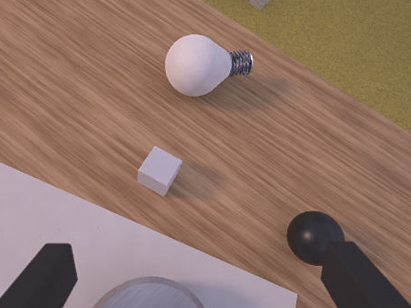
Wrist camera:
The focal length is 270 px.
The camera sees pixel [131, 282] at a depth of 0.166 m.
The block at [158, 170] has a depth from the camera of 0.213 m.
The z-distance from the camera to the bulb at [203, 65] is 0.244 m.
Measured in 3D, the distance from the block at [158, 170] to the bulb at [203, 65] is 0.104 m.
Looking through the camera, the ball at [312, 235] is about 0.208 m away.
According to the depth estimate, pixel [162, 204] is 0.228 m from the camera.
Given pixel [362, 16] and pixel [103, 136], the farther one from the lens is pixel [362, 16].
